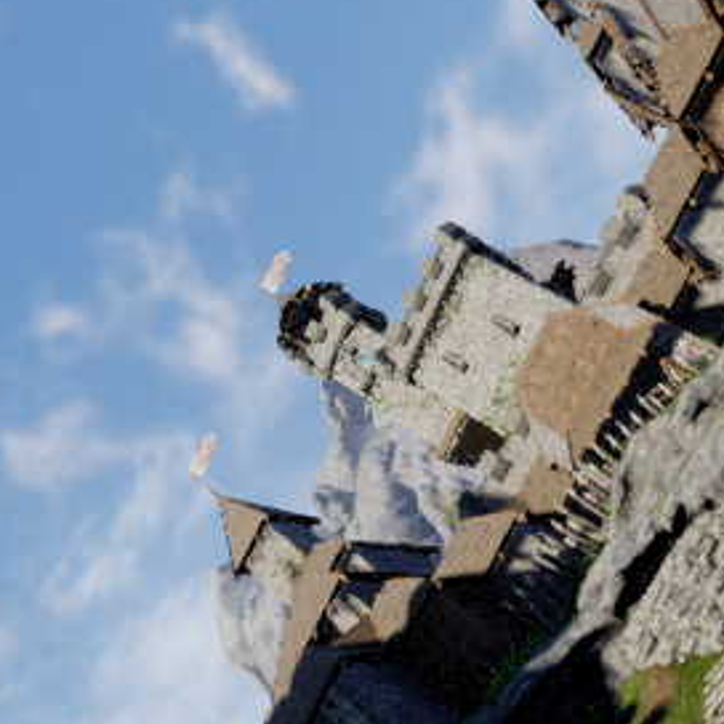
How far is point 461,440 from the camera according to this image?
6117 centimetres

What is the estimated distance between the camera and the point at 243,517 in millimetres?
49946

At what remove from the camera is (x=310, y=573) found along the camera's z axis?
42709mm

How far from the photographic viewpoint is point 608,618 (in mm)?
19589

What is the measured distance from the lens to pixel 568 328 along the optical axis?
1256 inches

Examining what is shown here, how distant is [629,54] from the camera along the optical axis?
33.6 m

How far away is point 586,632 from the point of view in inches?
769

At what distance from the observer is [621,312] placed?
1200 inches
